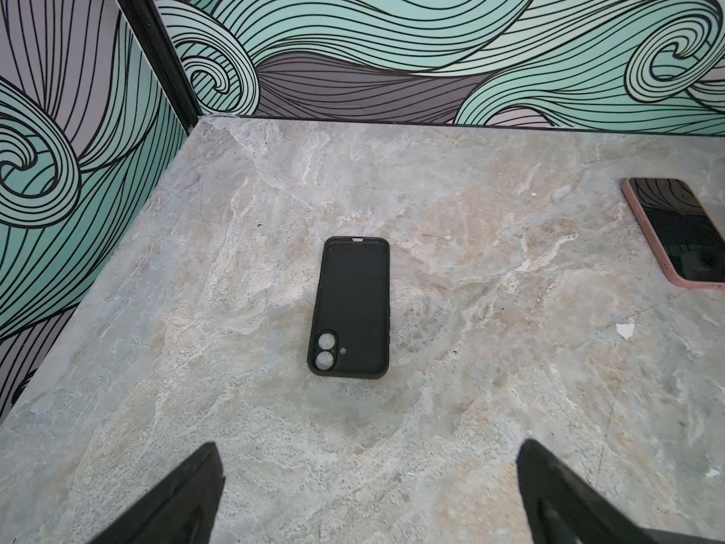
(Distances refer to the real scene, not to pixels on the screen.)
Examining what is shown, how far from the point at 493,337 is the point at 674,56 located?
1.528 ft

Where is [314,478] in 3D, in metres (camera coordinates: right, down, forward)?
(-0.037, 0.150, 0.233)

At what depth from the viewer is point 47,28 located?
0.334m

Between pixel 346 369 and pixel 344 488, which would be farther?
pixel 346 369

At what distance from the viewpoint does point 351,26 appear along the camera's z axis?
432 mm

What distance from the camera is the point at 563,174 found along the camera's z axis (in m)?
0.412

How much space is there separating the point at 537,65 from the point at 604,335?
372 mm

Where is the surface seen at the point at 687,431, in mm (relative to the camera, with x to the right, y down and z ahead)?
(265, 121, 241)

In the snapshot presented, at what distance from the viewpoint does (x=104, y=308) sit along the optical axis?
0.322m

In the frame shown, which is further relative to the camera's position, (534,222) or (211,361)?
(534,222)

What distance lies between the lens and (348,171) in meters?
0.429

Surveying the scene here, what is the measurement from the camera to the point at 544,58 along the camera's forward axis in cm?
43.8

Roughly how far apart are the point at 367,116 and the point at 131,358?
1.491 ft

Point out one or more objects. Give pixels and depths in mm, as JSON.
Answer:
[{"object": "empty black phone case", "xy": [352, 306], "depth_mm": 309}]

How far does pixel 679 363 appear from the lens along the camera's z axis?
0.270 metres

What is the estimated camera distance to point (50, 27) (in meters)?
0.336

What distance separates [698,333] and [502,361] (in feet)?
0.635
